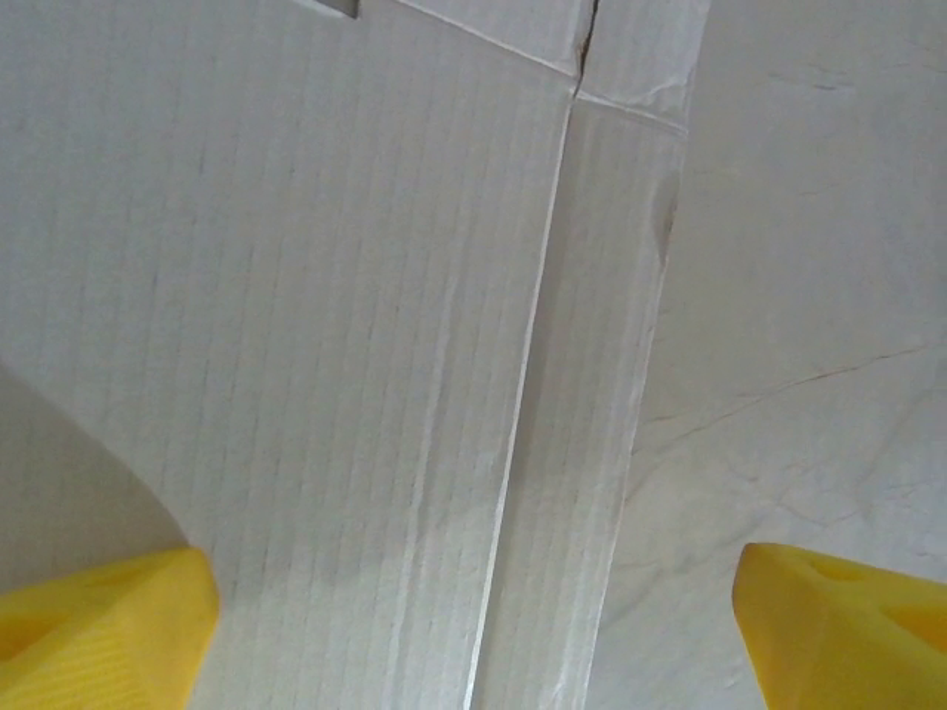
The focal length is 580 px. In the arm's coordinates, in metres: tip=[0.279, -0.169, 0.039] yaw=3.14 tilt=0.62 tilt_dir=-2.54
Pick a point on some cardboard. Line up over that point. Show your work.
Cardboard: pixel (277, 213)
Spot straight below the gripper: (412, 529)
Error right in the picture: about -0.023 m
Error up in the picture: about 0.058 m
Picture right, in the arm's axes = (cos(yaw), sin(yaw)) = (cos(3.14), sin(3.14)) = (-1.000, 0.002)
Picture up, in the arm's axes = (-sin(yaw), cos(yaw)) = (-0.002, -1.000)
Move = error right * picture right + error up * picture up = -0.023 * (-1.000, 0.002) + 0.058 * (-0.002, -1.000) = (0.023, -0.058) m
New position = tip + move = (0.279, -0.169) + (0.023, -0.058) = (0.302, -0.227) m
Distance to move = sqrt(0.023^2 + (-0.058)^2) = 0.062 m
Lined up to begin with (within 0.02 m)? 0.062 >= 0.02, so no
